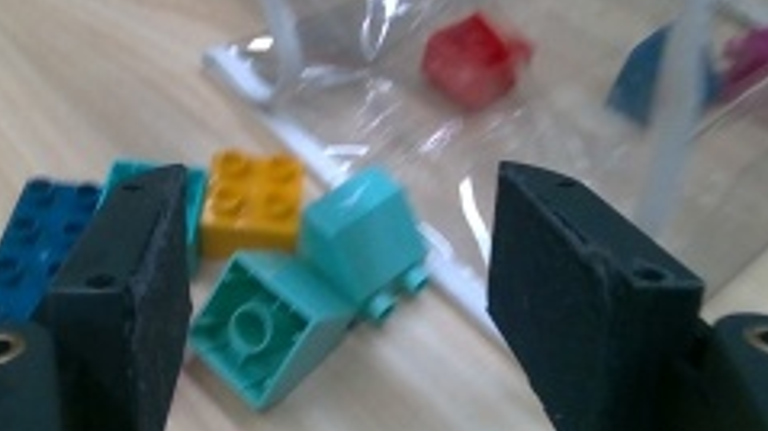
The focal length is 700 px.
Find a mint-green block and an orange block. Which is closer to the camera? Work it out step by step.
Mint-green block: at (303, 294), depth ~ 19.8 cm
Orange block: at (258, 204), depth ~ 22.6 cm
Compare the depths: 19.8 < 22.6
Answer: mint-green block
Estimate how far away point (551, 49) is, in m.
0.324
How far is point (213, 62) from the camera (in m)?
0.293
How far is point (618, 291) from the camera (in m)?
0.070
